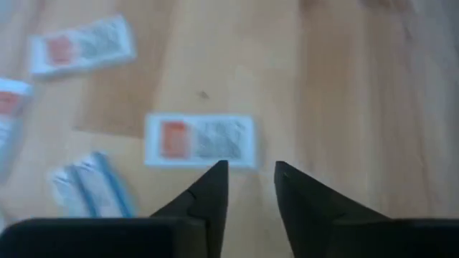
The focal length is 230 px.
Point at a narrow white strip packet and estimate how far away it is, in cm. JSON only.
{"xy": [95, 46], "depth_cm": 15.3}
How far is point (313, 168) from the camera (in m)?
0.132
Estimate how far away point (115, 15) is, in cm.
16.0
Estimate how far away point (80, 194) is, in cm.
12.6
